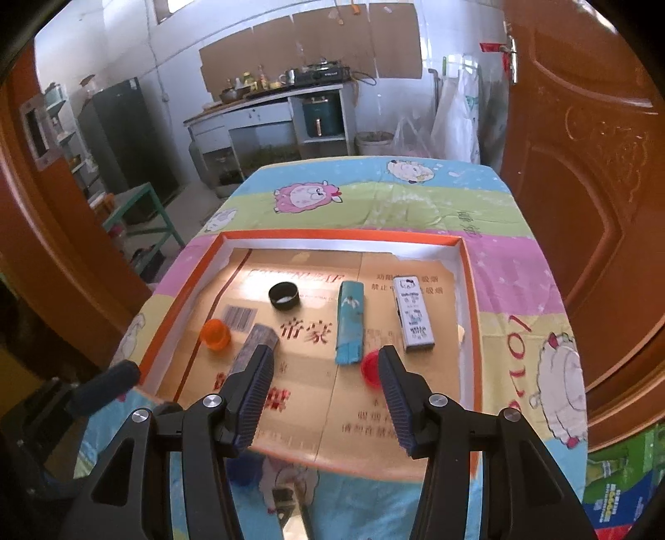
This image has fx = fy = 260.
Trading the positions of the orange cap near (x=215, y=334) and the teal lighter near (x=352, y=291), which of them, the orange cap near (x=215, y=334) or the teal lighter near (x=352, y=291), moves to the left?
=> the teal lighter
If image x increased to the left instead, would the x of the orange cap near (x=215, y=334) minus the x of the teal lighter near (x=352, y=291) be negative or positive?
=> positive
